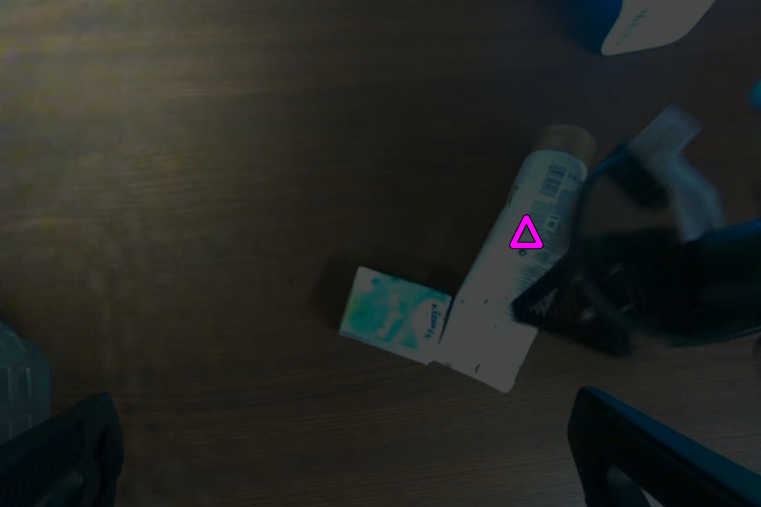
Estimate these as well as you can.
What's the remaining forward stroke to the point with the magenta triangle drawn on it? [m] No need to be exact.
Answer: 0.25 m.
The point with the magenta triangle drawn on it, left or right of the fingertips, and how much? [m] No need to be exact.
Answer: Right by 0.14 m.
